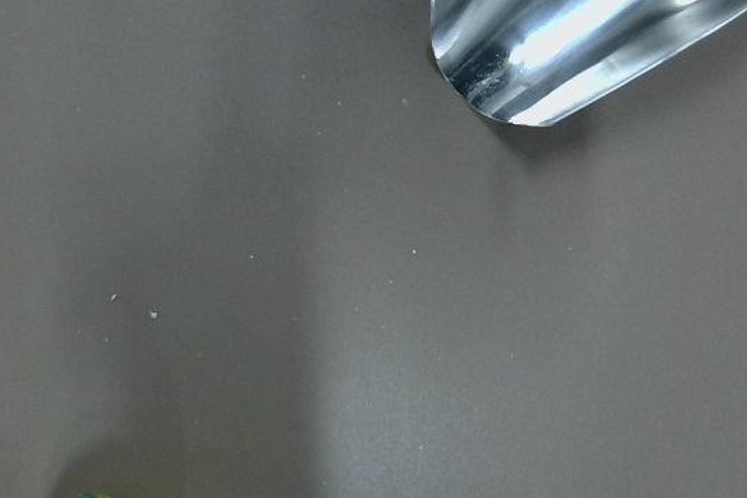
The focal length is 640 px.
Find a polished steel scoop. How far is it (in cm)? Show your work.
Location: (556, 9)
Endpoints: (432, 20), (730, 20)
Size in the image = 730 - 432 = 298 px
Actual size ≈ 10.9 cm
Distance = focal length * actual size / size in the image = 640 * 10.9 / 298 = 23.4 cm
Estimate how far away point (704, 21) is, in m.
0.238
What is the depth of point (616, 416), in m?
0.284
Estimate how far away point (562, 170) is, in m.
0.273
